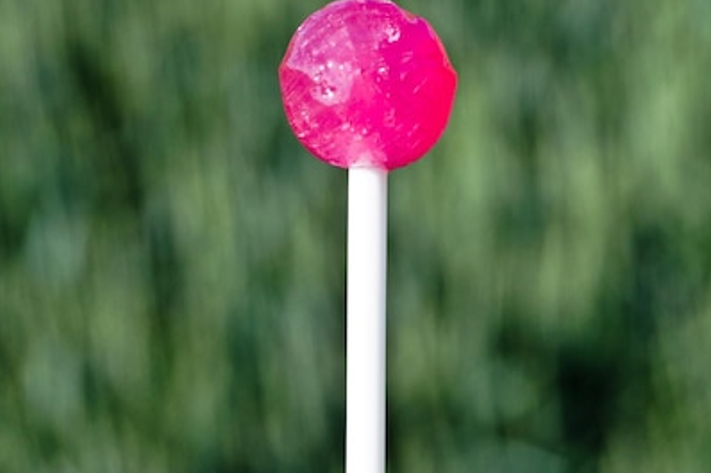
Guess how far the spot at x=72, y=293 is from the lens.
Approximately 45.5 cm
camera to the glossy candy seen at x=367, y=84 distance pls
Approximately 35.0 cm
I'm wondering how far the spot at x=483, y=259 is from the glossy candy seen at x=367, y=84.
Approximately 11.1 cm
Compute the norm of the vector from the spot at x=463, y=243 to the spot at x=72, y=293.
Approximately 7.5 cm
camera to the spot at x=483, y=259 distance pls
Approximately 45.4 cm
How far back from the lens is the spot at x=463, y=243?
Approximately 45.4 cm
